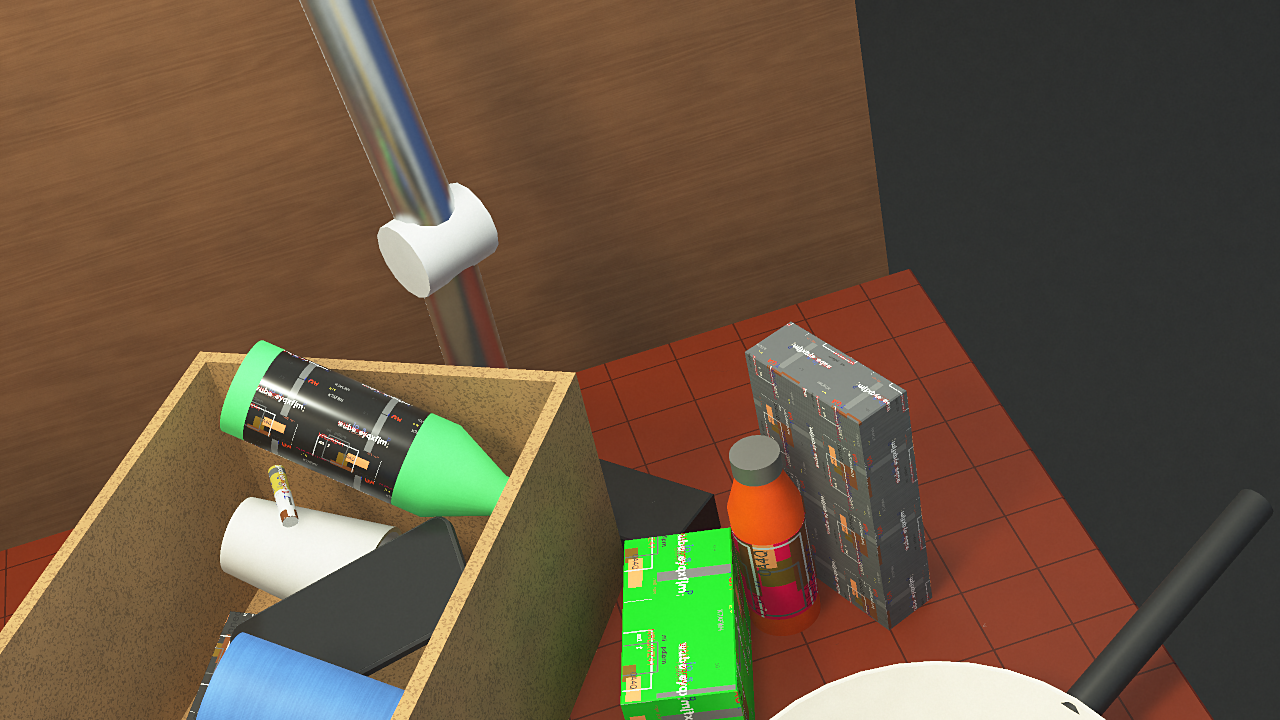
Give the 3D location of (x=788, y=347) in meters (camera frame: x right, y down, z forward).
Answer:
(0.087, -0.007, 1.096)

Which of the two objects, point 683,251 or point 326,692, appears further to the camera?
point 683,251

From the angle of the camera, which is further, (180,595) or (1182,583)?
(180,595)

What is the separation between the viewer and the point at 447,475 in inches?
43.00

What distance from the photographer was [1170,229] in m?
2.723

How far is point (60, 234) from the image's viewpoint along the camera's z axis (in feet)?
4.346

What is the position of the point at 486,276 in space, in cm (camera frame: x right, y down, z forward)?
(-11.8, -6.4, 143.6)

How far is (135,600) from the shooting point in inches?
44.60

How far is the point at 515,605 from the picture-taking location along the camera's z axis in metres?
1.046

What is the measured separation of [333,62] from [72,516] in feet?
1.660

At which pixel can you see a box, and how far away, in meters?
[846,469], 1.075 meters

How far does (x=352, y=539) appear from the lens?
1136 mm

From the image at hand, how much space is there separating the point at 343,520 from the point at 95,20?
0.380m

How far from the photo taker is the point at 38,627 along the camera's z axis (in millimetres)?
1047

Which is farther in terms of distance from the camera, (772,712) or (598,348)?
(598,348)

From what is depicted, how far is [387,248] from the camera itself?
4.044ft

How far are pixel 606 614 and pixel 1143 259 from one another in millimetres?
1699

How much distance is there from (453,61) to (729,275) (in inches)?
11.88
